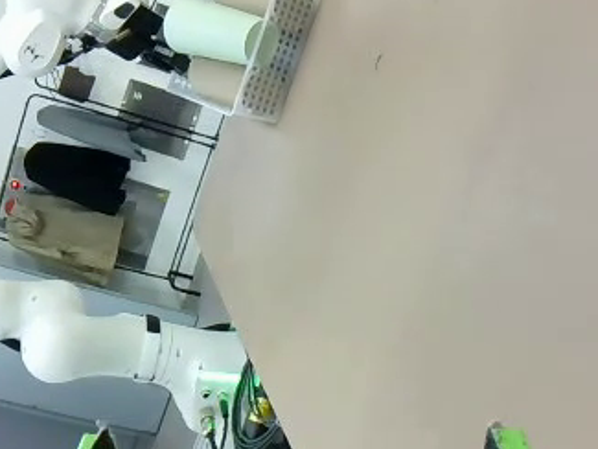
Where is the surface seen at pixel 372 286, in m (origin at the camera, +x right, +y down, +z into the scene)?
(0.059, 0.049, 0.535)

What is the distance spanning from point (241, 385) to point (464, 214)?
0.723 meters

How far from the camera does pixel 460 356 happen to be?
0.406 m

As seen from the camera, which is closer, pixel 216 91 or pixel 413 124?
pixel 413 124

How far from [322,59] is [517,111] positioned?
42.6 centimetres

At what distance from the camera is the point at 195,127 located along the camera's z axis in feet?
13.896

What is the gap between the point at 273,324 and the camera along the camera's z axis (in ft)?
2.338

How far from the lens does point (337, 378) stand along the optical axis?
1.803 ft

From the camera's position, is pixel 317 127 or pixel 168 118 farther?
pixel 168 118

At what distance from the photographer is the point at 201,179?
4.353 meters

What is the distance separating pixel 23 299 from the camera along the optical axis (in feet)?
3.354

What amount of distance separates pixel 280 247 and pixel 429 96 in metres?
0.293

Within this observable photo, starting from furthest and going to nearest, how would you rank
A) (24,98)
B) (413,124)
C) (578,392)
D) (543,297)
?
(24,98) > (413,124) > (543,297) > (578,392)

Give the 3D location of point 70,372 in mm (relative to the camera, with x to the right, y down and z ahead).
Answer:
(-356, 229, 987)

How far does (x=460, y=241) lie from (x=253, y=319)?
386 mm

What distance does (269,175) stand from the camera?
0.876 m

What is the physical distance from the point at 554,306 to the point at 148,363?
2.750ft

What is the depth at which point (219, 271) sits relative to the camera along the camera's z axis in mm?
966

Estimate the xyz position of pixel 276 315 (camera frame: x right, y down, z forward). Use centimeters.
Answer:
(-2.4, 9.7, 71.2)

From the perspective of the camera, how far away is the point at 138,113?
412.1cm

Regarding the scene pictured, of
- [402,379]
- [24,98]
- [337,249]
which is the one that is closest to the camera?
[402,379]

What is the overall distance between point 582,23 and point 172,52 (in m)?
0.766

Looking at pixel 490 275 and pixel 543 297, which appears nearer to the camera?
pixel 543 297
